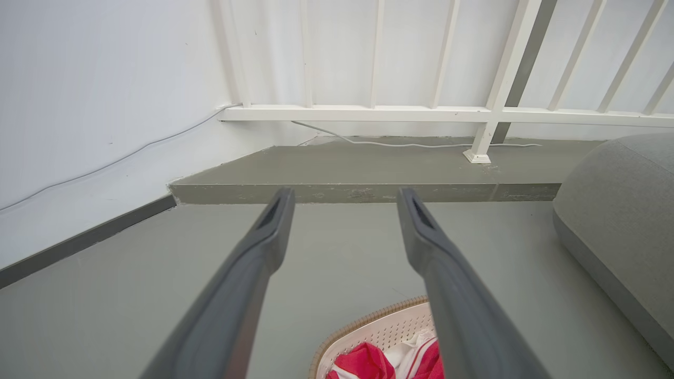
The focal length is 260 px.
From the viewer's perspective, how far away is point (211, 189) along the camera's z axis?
77.4cm

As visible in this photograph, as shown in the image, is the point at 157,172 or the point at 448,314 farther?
the point at 157,172

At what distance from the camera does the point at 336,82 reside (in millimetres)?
968

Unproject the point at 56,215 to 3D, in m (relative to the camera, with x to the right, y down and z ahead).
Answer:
(-0.684, 0.084, 0.596)

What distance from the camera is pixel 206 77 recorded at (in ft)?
2.298

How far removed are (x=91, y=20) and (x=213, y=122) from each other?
342 mm

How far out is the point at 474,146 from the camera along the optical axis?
34.75 inches

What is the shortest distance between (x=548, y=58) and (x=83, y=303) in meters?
1.535

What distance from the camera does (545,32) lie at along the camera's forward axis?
826 mm

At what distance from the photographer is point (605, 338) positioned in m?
0.473

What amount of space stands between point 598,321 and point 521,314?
162 mm

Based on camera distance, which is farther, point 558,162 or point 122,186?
point 558,162

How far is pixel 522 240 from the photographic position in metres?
0.684

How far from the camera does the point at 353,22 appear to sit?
2.798 ft

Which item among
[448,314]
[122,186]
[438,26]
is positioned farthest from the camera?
[438,26]

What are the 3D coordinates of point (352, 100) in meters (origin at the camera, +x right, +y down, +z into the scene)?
(0.065, -0.318, 1.010)

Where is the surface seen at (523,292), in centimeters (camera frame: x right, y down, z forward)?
(42.3, 25.2, 56.2)

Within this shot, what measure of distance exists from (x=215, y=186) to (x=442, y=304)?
80.1 cm

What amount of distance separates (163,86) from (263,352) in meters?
0.657

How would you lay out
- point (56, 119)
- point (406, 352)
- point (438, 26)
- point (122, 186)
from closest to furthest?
point (406, 352)
point (56, 119)
point (122, 186)
point (438, 26)

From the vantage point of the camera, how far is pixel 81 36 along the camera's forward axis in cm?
49.6

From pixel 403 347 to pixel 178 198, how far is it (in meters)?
0.738
